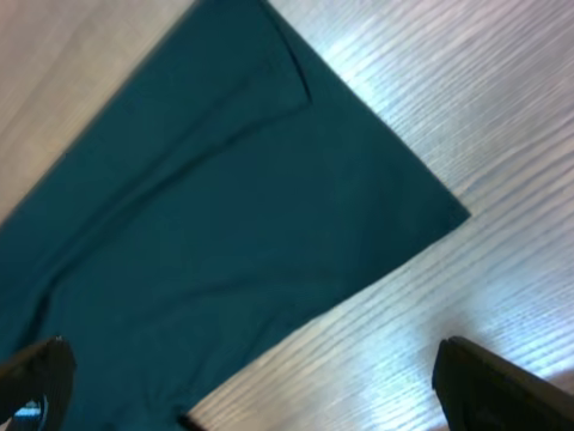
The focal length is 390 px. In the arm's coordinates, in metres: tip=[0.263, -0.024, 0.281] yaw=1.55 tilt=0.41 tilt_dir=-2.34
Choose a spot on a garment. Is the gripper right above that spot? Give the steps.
Garment: at (234, 201)
Going straight down, the gripper lands at: (348, 206)
Offset right in the image ≈ -0.116 m
Offset up in the image ≈ 0.000 m
Image right, in the arm's axes = (cos(yaw), sin(yaw)) = (cos(1.55), sin(1.55)) = (0.021, 1.000)
Image up, in the arm's axes = (-sin(yaw), cos(yaw)) = (-1.000, 0.021)
Move = offset right · image right + offset up · image up = -0.116 · (0.021, 1.000) + 0.000 · (-1.000, 0.021) = (-0.002, -0.116) m
Target = tip + move = (0.263, -0.024) + (-0.002, -0.116) = (0.261, -0.140) m
Length of the move = √((-0.002)² + (-0.116)²) = 0.116 m
Lined up (within 0.02 m)? 0.116 ≥ 0.02, so no
